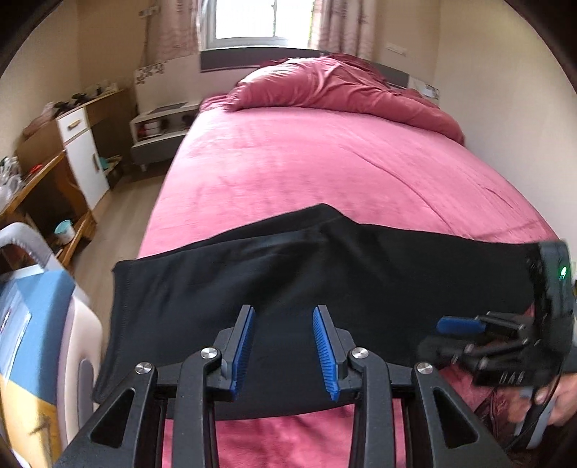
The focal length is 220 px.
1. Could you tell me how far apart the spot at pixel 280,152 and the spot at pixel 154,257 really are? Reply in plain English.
Around 386 mm.
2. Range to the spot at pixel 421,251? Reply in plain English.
It's 292 mm away.
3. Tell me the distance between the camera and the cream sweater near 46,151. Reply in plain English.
This image doesn't seem to have a cream sweater in it.
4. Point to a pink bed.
306,162
